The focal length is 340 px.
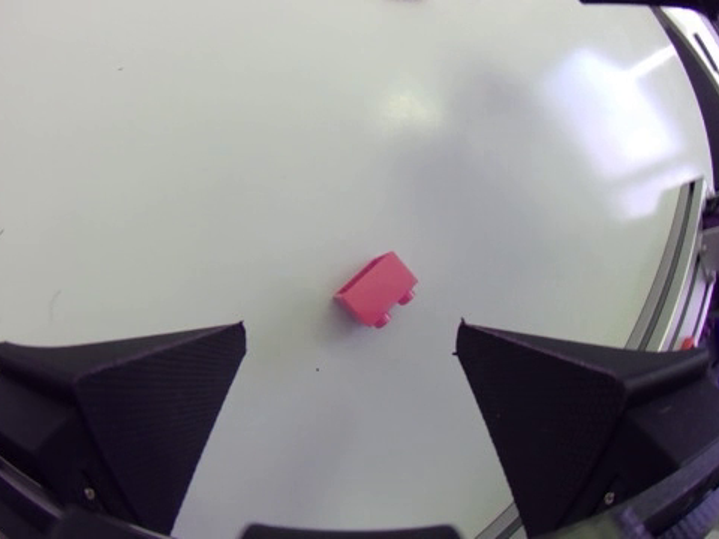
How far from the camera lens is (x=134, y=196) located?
0.524ft

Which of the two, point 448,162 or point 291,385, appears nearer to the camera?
point 291,385

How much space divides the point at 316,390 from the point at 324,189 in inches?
4.26

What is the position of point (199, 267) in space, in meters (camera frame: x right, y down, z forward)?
(-0.084, 0.000, 0.165)

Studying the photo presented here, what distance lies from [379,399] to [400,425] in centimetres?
2.2

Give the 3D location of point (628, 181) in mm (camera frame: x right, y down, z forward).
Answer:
(252, -75, 237)

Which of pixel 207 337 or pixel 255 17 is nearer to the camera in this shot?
pixel 207 337

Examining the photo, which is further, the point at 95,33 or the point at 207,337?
the point at 95,33

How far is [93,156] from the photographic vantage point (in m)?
0.15

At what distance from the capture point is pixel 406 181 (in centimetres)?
19.1

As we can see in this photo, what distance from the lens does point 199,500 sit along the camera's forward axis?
0.15 meters

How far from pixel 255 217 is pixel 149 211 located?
6.3 centimetres

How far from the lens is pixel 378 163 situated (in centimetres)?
18.8

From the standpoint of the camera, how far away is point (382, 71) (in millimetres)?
194

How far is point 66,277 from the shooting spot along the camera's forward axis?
5.79 inches

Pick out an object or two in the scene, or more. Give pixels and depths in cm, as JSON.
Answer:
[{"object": "small red brick", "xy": [378, 289], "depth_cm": 15.0}]

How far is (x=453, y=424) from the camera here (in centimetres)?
18.6

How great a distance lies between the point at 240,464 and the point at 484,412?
141 millimetres
